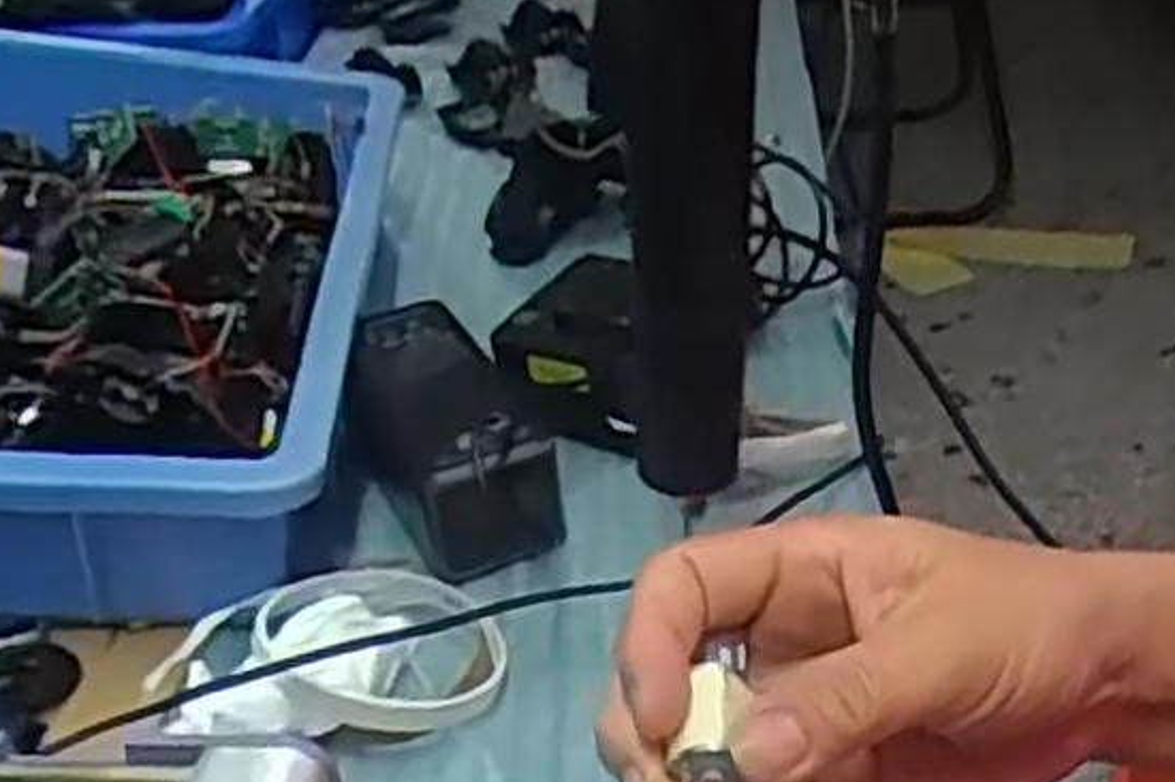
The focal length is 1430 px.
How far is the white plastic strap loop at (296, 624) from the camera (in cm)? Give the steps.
Endpoints: (149, 676), (507, 676)
Actual size ≈ 12.1 cm
Size in the image = 507 - 149 = 358 px
Distance = focal length × actual size / size in the image = 1430 × 12.1 / 358 = 48.3 cm
